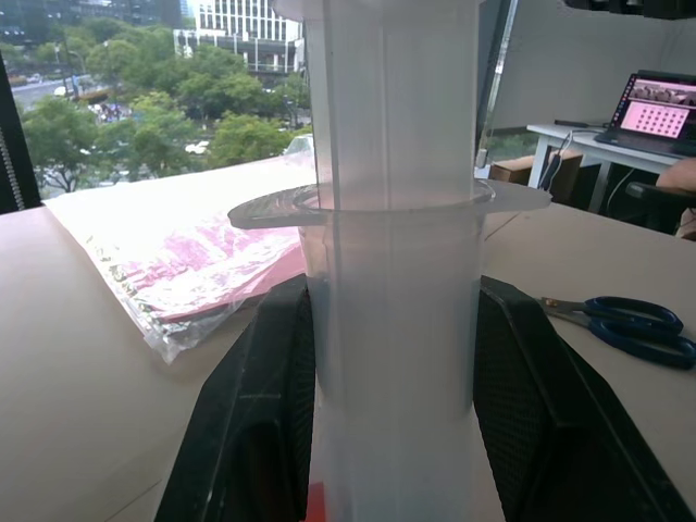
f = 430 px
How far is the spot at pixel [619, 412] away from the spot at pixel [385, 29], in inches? About 3 inches.
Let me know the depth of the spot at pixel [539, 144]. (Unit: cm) About 119 centimeters.
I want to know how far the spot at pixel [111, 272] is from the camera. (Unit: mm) About 346 millimeters.
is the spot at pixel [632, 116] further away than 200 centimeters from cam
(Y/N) N.
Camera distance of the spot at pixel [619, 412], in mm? About 61 millimeters.
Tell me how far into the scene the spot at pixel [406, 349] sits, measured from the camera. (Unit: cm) About 8 centimeters.
